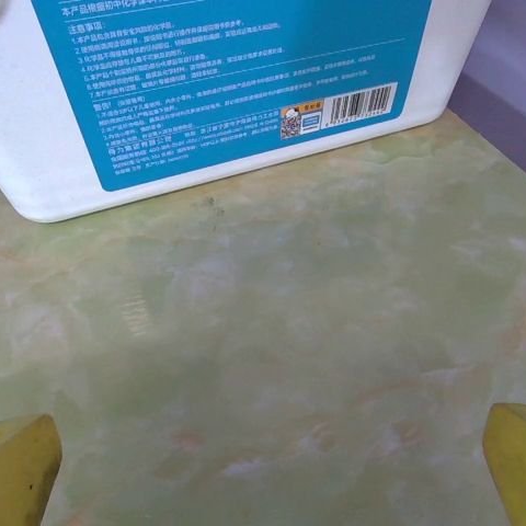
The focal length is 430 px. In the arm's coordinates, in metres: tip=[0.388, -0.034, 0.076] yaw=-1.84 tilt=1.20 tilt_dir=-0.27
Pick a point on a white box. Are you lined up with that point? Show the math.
White box: pixel (184, 110)
Where the gripper would land if lowered vertically: (275, 509)
Offset right in the picture ≈ -0.037 m
Offset up in the picture ≈ 0.158 m
Picture right, in the arm's axes = (cos(yaw), sin(yaw)) = (cos(-1.84), sin(-1.84)) = (-0.266, -0.964)
Picture up, in the arm's axes = (-sin(yaw), cos(yaw)) = (0.964, -0.266)
Move = offset right × picture right + offset up × picture up = -0.037 × (-0.266, -0.964) + 0.158 × (0.964, -0.266) = (0.162, -0.006) m
Goal = tip + move = (0.388, -0.034) + (0.162, -0.006) = (0.550, -0.040) m
Distance to move = √(0.162² + (-0.006)²) = 0.162 m
Lined up (within 0.02 m)? 0.162 ≥ 0.02, so no
